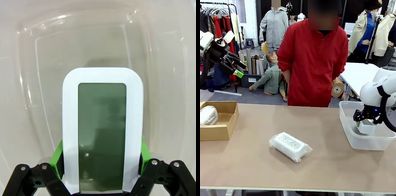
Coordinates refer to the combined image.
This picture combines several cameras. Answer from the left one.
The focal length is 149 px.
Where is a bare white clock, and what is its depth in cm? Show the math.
Pixel: (103, 130)
Endpoints: (63, 130), (141, 130)
Apparent size = 141 − 63 = 78 px
True size ≈ 6.0 cm
Depth = focal length × true size / apparent size = 149 × 6.0 / 78 = 11.5 cm
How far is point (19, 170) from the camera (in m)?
0.090
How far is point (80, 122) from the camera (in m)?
0.111
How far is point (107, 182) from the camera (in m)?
0.108
